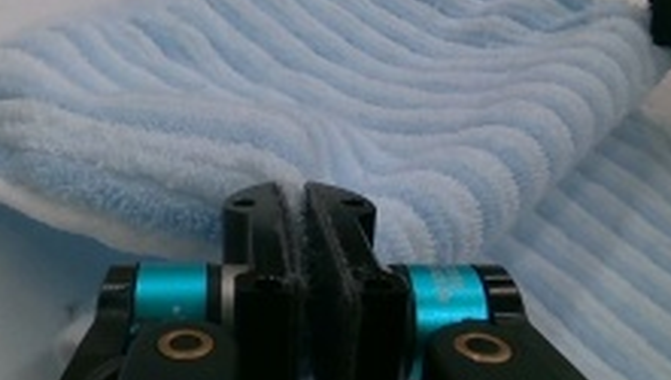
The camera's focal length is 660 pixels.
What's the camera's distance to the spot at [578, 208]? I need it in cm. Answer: 24.8 centimetres
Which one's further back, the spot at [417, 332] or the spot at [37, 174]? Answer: The spot at [37, 174]
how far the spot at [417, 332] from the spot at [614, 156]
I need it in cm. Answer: 22.6 centimetres
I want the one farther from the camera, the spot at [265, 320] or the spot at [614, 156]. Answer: The spot at [614, 156]
